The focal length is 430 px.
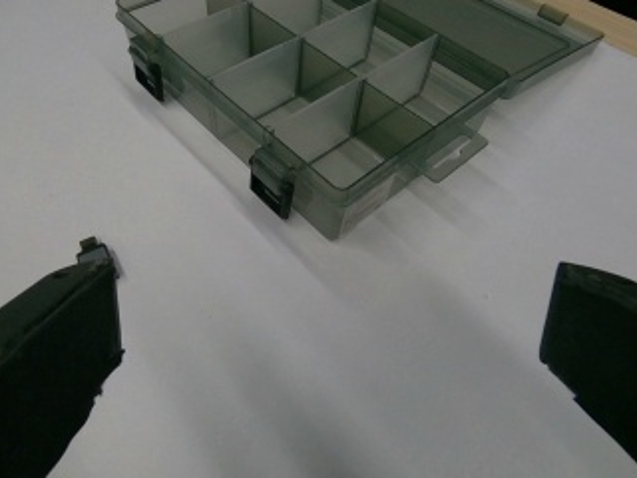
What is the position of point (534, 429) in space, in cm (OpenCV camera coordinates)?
(8.4, 7.4, 17.4)

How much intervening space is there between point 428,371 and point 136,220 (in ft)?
0.52

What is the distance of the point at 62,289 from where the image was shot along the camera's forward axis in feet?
0.23

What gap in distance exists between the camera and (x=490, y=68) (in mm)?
240

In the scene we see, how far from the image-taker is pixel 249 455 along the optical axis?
0.16 meters

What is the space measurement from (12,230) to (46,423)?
0.19m

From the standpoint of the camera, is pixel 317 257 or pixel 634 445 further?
pixel 317 257

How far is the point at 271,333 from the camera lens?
0.19 metres

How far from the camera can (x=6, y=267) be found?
19.6cm

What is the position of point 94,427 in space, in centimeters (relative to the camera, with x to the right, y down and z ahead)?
(-8.7, 7.3, 16.1)

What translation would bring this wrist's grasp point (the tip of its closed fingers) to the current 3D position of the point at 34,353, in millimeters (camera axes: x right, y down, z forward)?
(-41, 10, -53)

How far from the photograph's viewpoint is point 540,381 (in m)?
0.19

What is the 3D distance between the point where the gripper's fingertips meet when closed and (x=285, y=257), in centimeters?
9.9

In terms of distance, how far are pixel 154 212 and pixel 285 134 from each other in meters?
0.08

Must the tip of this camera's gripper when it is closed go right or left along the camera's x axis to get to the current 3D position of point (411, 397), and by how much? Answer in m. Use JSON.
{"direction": "right", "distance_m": 0.037}

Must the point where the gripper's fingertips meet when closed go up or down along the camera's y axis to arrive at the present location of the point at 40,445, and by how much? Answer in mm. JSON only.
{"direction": "down", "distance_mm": 24}

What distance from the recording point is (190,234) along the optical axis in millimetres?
214

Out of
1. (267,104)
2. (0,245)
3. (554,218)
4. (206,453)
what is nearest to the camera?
(206,453)

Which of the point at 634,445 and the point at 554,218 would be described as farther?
the point at 554,218

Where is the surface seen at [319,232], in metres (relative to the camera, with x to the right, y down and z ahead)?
(0.000, -0.004, 0.219)

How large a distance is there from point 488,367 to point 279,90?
187mm

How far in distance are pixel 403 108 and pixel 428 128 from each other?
0.02 metres

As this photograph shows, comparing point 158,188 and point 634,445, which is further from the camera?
point 158,188

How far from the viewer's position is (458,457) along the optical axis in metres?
0.17

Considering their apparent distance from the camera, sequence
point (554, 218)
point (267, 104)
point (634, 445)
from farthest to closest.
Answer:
point (267, 104), point (554, 218), point (634, 445)

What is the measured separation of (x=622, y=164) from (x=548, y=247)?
86 millimetres

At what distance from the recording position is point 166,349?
0.593 ft
